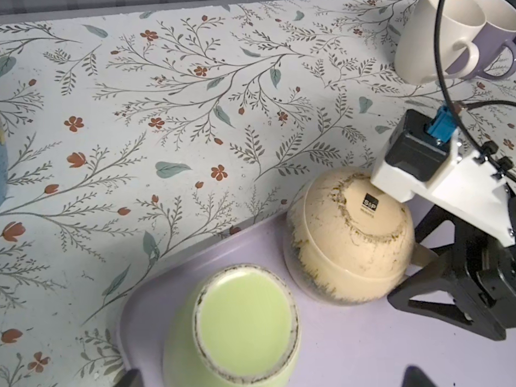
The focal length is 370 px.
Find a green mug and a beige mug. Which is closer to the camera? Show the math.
Green mug: pixel (235, 344), depth ~ 18.4 cm
Beige mug: pixel (343, 242), depth ~ 25.3 cm
Comparison: 18.4 < 25.3
Closer: green mug
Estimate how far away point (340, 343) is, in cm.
30.0
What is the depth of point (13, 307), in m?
0.26
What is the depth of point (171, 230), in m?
0.32
